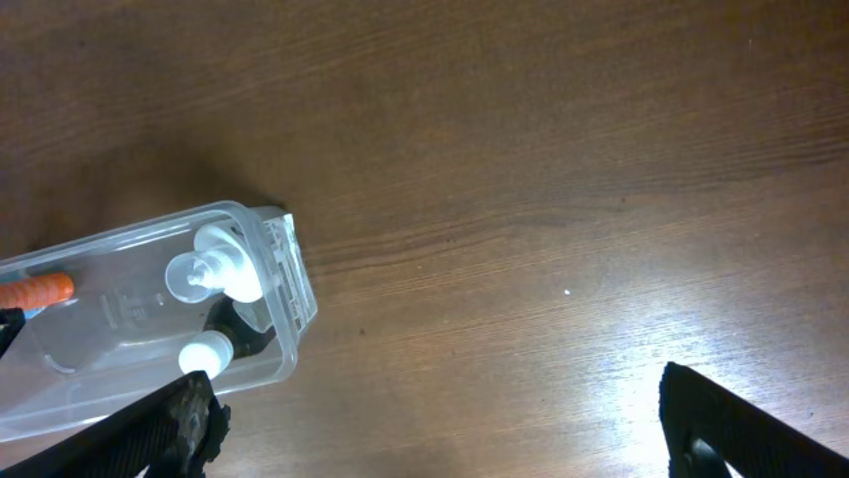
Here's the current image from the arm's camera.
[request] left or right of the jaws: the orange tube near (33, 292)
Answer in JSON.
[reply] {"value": "left"}
